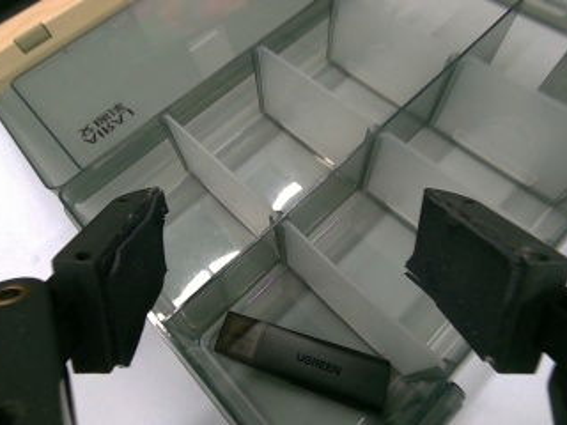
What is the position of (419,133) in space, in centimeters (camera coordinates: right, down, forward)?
(6.4, -3.8, 18.6)

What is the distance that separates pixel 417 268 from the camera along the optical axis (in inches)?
4.04

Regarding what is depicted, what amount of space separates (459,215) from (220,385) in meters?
0.104

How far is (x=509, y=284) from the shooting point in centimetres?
7.1

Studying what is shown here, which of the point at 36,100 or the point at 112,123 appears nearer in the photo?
the point at 112,123

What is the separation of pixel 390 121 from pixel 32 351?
12.8cm

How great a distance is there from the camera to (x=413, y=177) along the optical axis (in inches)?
5.58

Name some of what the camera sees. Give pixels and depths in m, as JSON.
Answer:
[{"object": "translucent grey plastic organiser box", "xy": [420, 133], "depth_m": 0.186}]

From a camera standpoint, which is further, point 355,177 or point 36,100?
point 36,100

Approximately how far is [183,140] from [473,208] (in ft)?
0.350

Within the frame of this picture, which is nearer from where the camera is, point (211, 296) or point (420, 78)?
point (211, 296)

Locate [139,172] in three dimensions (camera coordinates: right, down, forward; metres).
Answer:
(-0.070, -0.019, 0.184)

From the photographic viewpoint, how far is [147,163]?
18.6cm

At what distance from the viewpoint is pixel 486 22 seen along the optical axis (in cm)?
18.8

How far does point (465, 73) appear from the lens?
154 mm

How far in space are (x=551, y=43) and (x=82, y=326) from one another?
205 mm

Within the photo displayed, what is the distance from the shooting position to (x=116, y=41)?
0.228m

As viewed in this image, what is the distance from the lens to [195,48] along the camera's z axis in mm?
222
